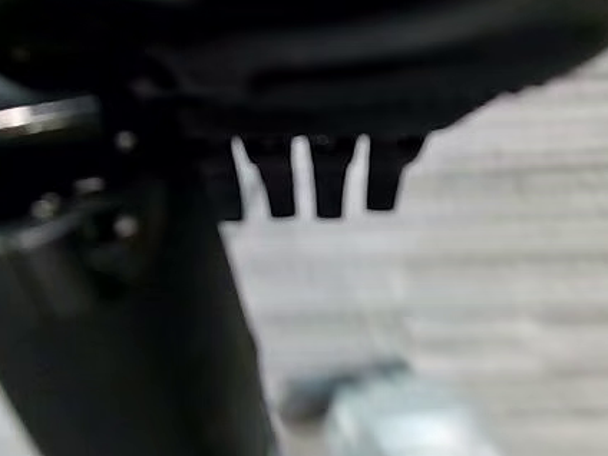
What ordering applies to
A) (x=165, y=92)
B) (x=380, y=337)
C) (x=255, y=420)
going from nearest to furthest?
(x=165, y=92), (x=255, y=420), (x=380, y=337)

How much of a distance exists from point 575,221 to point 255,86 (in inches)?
26.12

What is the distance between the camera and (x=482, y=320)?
0.59 meters

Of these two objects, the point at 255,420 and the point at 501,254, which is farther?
the point at 501,254

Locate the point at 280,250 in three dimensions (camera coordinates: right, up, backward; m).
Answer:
(-0.033, -0.031, -0.600)

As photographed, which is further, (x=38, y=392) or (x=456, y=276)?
(x=456, y=276)

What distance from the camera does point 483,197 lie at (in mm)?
597

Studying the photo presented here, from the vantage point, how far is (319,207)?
0.497ft

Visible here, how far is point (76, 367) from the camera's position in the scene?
0.07m

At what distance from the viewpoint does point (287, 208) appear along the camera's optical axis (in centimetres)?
14.6

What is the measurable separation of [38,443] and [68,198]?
0.147 feet

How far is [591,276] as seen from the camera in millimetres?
587

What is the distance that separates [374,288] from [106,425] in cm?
54.1

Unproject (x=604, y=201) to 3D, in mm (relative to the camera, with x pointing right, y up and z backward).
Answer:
(431, 38, -592)

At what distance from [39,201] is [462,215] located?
1.952 feet

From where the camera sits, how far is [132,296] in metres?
0.06

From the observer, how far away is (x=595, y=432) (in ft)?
1.89

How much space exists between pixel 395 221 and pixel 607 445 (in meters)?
0.43

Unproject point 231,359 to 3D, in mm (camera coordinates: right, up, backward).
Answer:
(-14, -25, -82)

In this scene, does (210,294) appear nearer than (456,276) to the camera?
Yes

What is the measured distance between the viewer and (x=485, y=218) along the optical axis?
0.59 m

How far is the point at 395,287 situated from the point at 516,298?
0.17 m

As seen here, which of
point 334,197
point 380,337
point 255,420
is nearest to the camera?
point 255,420
